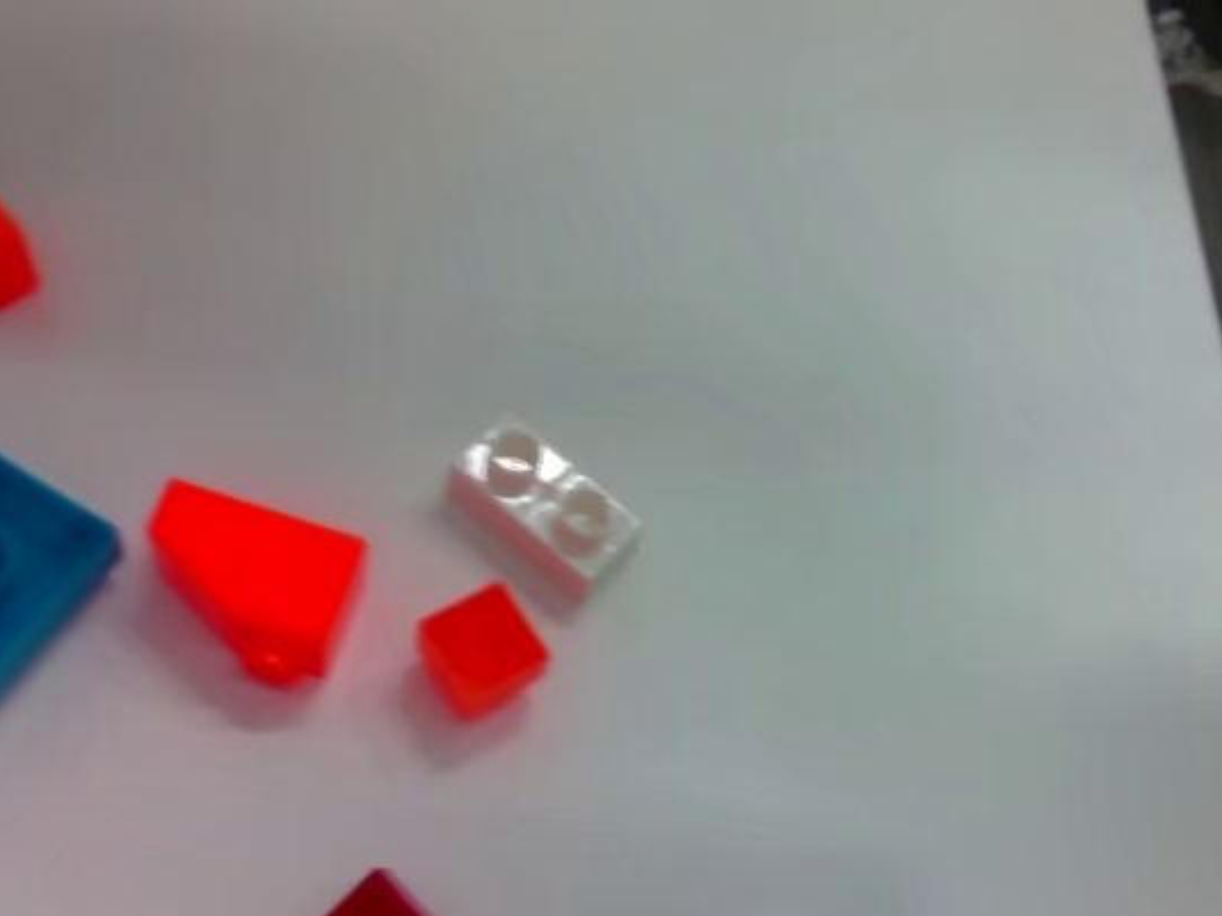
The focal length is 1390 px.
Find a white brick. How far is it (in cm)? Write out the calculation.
Pixel: (547, 505)
Edge pixels: (471, 446), (611, 564)
Span in pixels = √((611 − 471)² + (564 − 446)²) = 183 px
Physical span ≈ 3.2 cm
Depth = focal length × physical span / span in pixels = 1390 × 3.2 / 183 = 24.3 cm
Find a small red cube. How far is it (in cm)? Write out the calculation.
Pixel: (480, 652)
Edge pixels: (432, 681), (528, 623)
Span in pixels = √((528 − 432)² + (681 − 623)²) = 112 px
Physical span ≈ 1.8 cm
Depth = focal length × physical span / span in pixels = 1390 × 1.8 / 112 = 22.3 cm
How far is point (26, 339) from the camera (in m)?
0.24
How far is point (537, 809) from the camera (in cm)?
22.0
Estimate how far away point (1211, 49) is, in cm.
143.2
